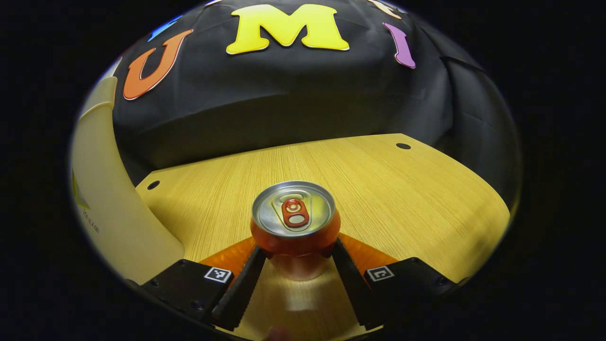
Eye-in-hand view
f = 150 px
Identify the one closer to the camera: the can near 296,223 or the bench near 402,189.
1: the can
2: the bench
1
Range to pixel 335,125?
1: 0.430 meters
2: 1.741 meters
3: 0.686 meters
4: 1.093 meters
1
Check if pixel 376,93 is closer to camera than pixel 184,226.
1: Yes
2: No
2
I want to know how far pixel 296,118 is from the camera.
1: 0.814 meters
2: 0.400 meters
2
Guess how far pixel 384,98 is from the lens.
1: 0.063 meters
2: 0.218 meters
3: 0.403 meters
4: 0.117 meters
3
